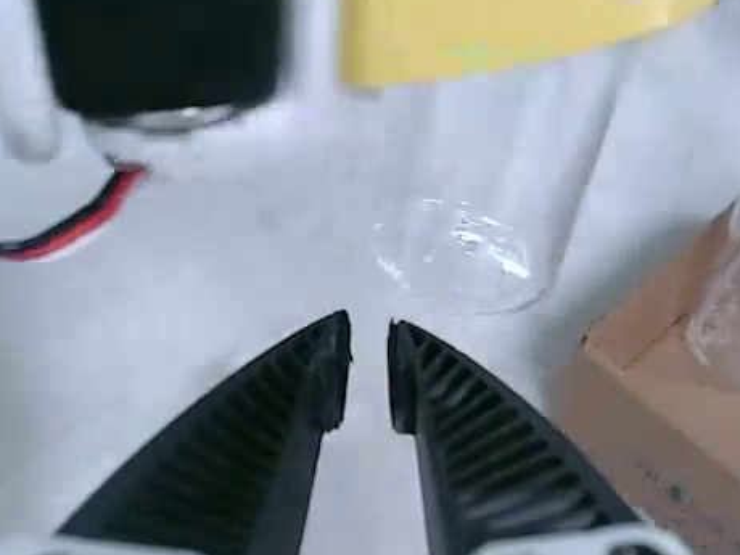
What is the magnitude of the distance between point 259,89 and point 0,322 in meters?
0.272

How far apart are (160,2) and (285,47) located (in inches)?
0.63

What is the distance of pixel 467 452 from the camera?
0.326ft

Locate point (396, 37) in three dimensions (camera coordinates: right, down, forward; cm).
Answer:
(0.3, -3.1, 9.3)

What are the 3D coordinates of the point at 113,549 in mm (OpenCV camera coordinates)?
(-27, 28, 79)

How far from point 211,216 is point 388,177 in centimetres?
9.5

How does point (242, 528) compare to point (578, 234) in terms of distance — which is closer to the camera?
point (242, 528)

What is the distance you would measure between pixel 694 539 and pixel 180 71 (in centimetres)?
21.8

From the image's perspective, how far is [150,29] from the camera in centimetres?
8.9

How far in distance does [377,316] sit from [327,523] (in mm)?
95

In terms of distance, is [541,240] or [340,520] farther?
[541,240]

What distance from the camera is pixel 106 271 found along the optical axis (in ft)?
1.139

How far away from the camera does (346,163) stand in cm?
39.6

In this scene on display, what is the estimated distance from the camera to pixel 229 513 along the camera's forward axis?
3.54 inches

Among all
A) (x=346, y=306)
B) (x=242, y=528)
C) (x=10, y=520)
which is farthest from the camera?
(x=346, y=306)

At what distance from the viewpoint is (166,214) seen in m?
0.373

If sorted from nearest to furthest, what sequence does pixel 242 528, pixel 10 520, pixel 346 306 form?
pixel 242 528 < pixel 10 520 < pixel 346 306

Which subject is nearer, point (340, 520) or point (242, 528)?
point (242, 528)

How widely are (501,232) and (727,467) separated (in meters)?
0.174

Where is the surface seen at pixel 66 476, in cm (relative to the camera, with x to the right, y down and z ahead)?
(-11.0, 7.2, 27.4)

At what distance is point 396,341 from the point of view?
0.130 metres

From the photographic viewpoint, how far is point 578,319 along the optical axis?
32.6 cm

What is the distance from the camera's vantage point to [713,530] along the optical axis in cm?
22.3
